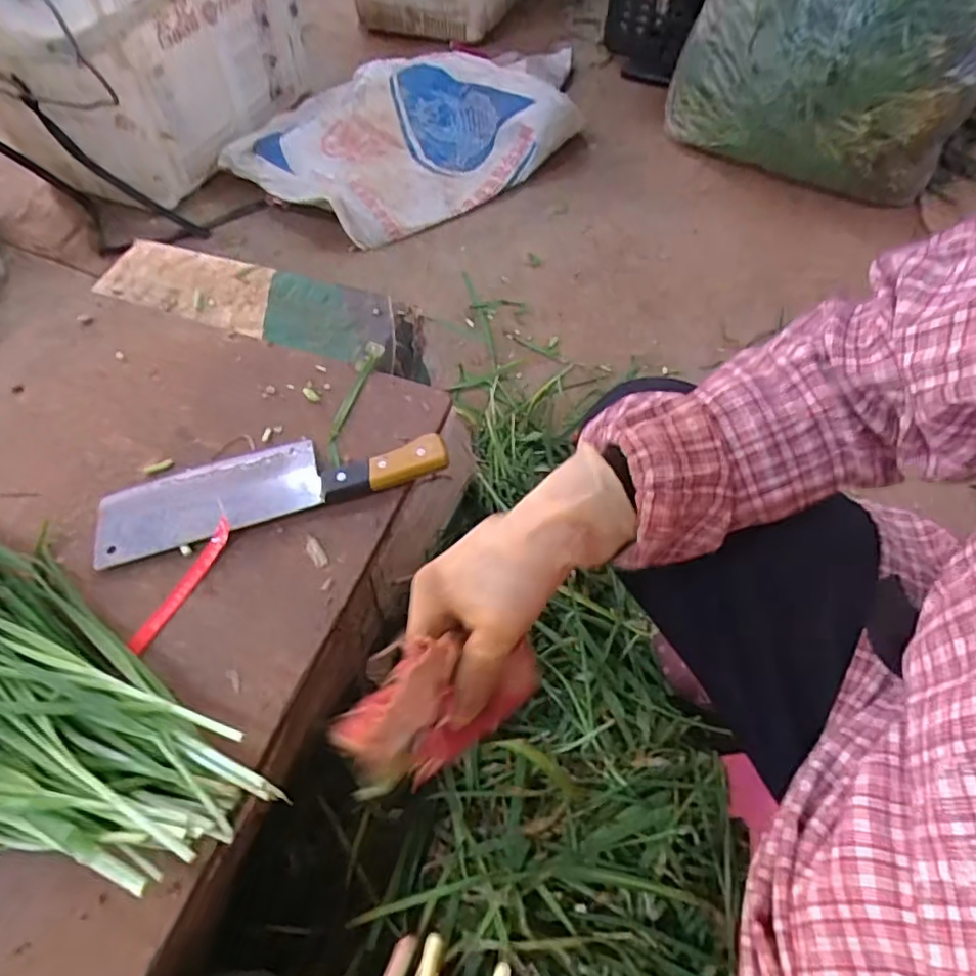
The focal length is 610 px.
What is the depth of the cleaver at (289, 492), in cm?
48.1
